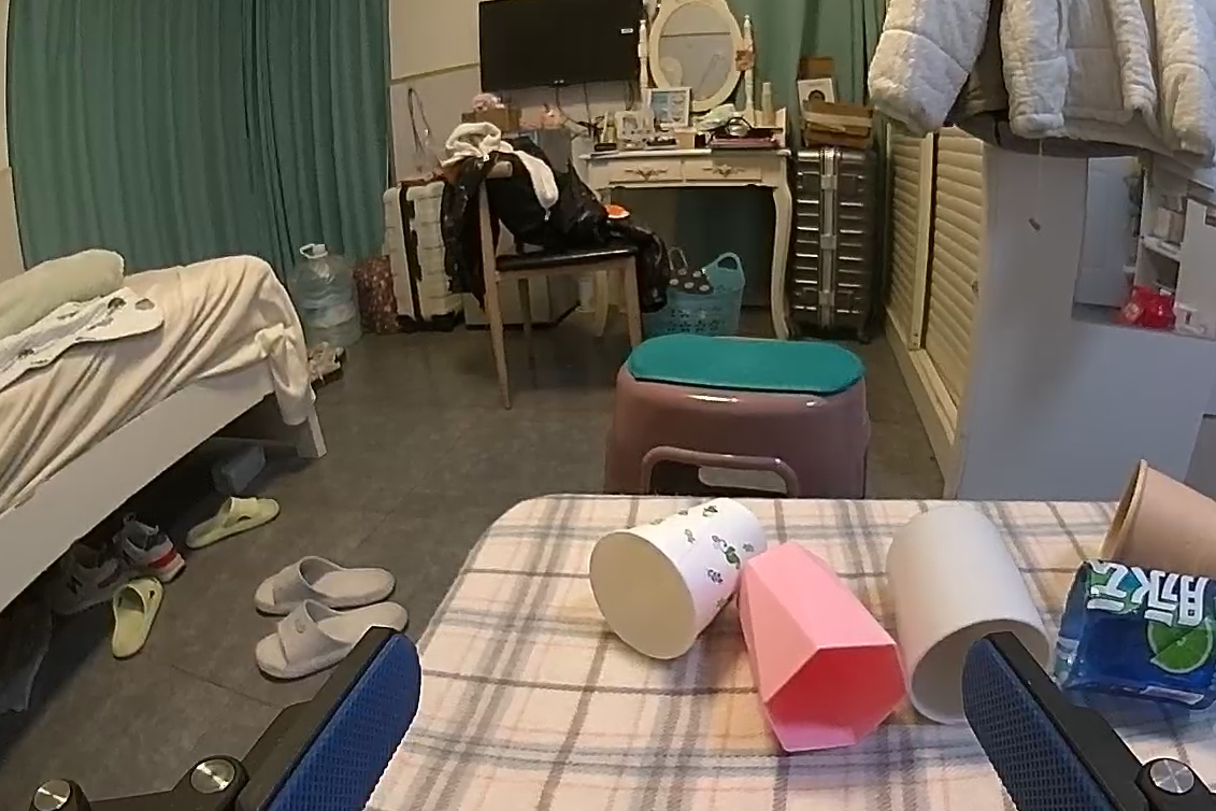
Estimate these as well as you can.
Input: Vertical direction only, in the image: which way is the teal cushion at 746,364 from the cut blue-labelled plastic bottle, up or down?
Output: up
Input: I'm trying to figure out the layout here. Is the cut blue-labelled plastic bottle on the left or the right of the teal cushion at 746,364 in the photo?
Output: right
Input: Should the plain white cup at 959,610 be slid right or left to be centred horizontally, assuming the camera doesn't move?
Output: left
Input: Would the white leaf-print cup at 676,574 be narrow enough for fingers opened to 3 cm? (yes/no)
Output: No
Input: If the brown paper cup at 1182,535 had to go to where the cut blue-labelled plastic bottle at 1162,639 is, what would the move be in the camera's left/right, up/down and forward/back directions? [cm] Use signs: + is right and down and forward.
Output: (-5.3, +4.2, -4.9)
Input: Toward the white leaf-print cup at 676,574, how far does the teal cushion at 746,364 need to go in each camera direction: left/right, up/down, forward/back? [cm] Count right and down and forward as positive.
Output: (-8.1, +17.1, -55.2)
